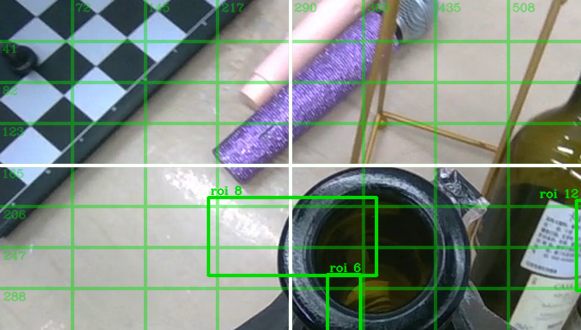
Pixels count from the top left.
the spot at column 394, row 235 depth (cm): 9.8
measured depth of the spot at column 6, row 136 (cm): 46.4
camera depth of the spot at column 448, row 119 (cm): 45.6
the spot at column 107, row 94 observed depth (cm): 46.9
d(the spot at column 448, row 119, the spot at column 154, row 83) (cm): 25.5
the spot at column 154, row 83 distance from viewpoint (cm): 46.8
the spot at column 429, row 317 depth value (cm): 7.5
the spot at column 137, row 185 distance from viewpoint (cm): 46.3
